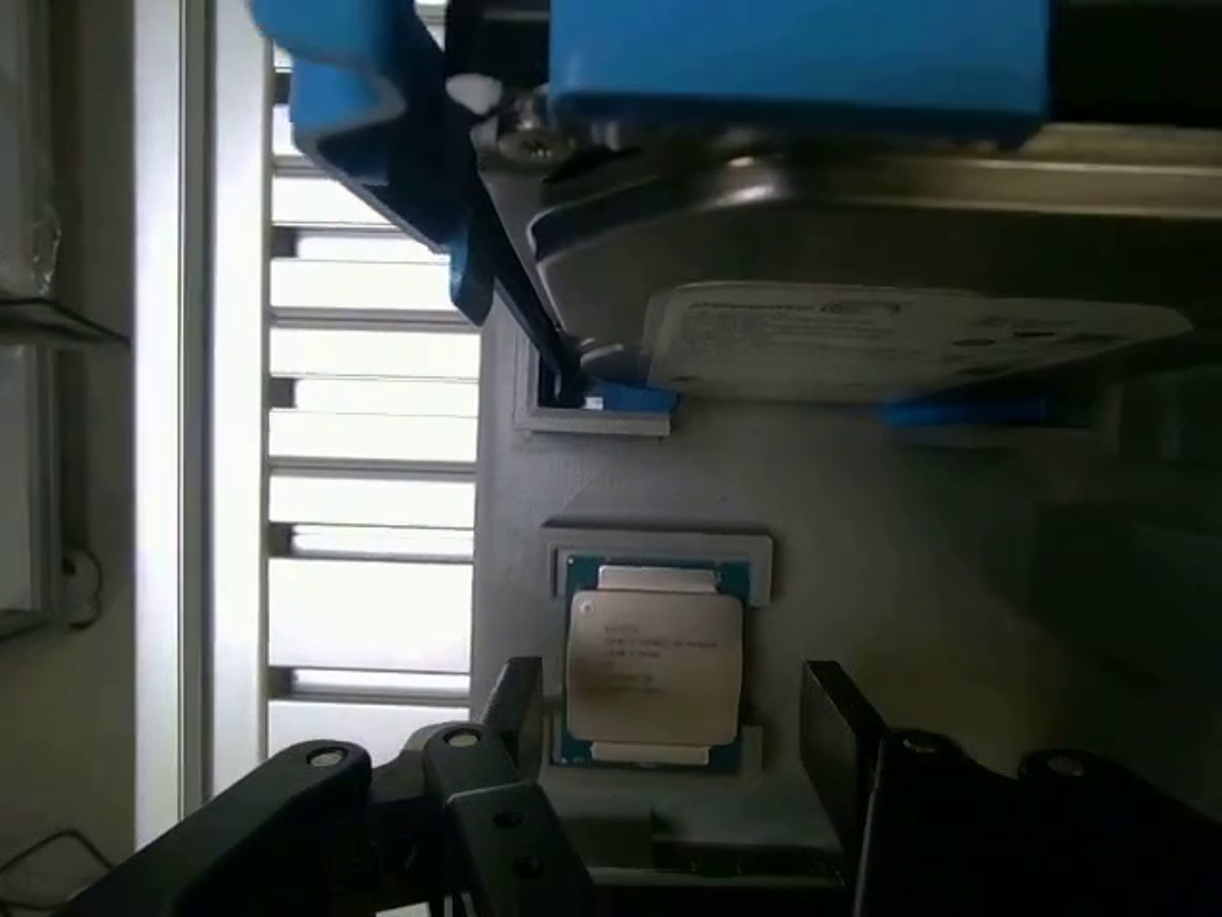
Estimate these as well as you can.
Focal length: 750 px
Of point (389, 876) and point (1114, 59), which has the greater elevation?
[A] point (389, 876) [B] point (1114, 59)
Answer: [B] point (1114, 59)
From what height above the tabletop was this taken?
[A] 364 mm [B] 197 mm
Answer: [B] 197 mm
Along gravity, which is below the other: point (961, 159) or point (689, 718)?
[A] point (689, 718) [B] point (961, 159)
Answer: [A] point (689, 718)
